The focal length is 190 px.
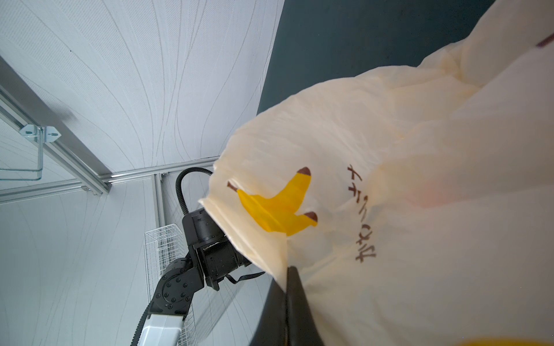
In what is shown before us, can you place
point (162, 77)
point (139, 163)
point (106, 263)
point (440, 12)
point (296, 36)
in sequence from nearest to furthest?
point (440, 12)
point (296, 36)
point (162, 77)
point (106, 263)
point (139, 163)

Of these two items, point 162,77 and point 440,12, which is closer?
point 440,12

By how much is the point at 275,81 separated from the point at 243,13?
0.529 feet

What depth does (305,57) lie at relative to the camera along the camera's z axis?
15.78 inches

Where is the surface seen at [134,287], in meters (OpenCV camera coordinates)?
(-0.500, 0.380, 0.655)

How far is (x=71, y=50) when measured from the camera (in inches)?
15.55

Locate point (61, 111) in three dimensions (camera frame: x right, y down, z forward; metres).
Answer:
(-0.563, -0.135, 0.492)

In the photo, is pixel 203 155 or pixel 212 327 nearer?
pixel 212 327

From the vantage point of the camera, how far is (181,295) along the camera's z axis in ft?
1.046

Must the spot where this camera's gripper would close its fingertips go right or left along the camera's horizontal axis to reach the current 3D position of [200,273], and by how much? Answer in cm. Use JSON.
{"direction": "left", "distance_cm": 14.0}

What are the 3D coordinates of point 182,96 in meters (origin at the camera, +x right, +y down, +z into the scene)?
(-0.297, -0.199, 0.577)

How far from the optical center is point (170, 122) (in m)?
0.647

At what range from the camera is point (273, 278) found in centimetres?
8.3

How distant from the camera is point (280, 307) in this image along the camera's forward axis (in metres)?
0.068

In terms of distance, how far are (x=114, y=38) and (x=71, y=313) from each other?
75.3cm

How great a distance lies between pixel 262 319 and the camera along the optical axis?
0.210ft

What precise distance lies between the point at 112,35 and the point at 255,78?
34.1cm

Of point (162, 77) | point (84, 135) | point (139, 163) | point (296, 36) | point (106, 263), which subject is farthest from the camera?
point (139, 163)

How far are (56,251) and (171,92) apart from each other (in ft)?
2.105

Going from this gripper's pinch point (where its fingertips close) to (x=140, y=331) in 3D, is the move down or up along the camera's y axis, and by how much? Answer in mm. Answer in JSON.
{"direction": "down", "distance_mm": 192}

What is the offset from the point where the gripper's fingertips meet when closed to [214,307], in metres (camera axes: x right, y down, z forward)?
(-0.243, 0.423, 0.605)

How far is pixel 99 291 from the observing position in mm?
628

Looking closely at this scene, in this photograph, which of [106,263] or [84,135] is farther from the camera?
[106,263]

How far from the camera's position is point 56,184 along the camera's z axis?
698 mm

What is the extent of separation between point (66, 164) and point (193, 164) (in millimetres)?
385

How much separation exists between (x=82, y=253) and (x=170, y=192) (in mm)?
320

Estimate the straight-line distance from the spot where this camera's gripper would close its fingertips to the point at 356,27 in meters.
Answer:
0.324
